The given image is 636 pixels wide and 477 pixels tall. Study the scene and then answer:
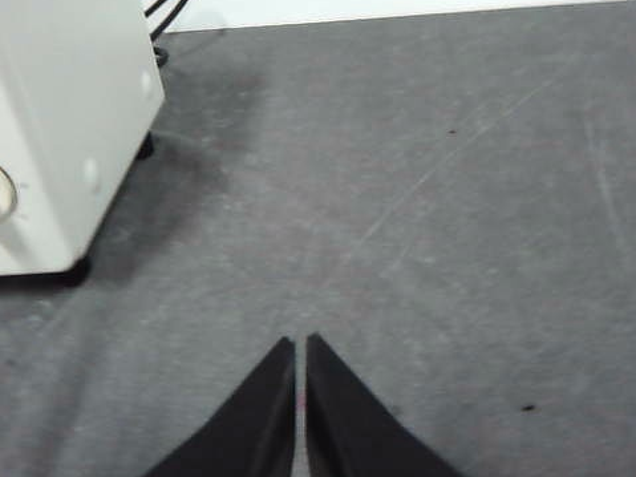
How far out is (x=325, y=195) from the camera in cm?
38.5

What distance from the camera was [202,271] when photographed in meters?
0.333

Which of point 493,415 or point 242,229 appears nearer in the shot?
point 493,415

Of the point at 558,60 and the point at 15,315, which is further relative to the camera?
the point at 558,60

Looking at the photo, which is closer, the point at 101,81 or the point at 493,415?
the point at 493,415

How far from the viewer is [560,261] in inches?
12.58

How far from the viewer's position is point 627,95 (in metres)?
0.469

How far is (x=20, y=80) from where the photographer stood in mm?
249

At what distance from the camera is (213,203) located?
0.388 m

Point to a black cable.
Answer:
(178, 7)

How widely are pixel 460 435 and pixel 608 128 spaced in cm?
28.4

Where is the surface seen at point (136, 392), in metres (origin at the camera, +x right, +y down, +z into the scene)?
(-0.081, 0.069, 0.268)

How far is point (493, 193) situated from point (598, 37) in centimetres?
29.4

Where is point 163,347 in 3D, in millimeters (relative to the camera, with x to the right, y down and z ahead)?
(-74, 52, 289)

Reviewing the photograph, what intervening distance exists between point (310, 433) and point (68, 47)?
0.829 feet

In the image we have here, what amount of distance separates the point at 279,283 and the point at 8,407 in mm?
138

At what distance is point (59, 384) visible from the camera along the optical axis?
274mm

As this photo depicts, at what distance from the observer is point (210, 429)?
0.280ft
